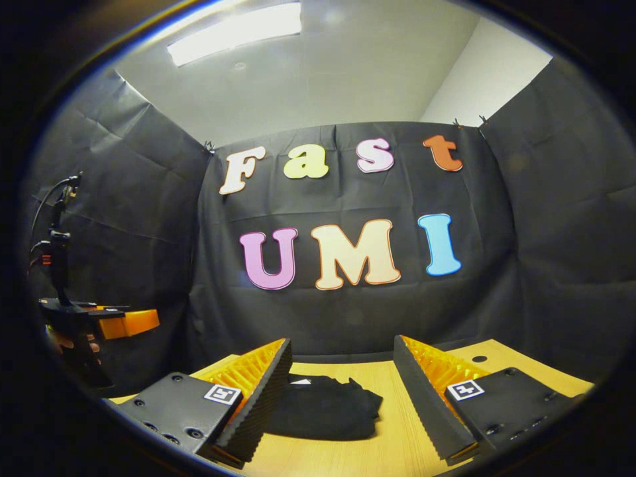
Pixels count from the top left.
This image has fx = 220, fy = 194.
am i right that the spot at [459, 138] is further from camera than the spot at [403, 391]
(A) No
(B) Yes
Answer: (B)
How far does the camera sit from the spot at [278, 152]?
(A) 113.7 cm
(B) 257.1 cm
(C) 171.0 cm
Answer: (A)
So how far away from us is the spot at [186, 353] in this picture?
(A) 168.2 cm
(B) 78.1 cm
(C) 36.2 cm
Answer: (B)
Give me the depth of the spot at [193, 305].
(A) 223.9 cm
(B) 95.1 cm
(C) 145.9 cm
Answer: (B)
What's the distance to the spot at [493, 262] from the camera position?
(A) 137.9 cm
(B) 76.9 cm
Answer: (B)
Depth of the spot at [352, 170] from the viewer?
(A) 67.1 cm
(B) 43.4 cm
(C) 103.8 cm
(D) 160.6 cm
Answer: (C)
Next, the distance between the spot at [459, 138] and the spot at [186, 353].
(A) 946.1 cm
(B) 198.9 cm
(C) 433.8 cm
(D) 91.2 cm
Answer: (B)
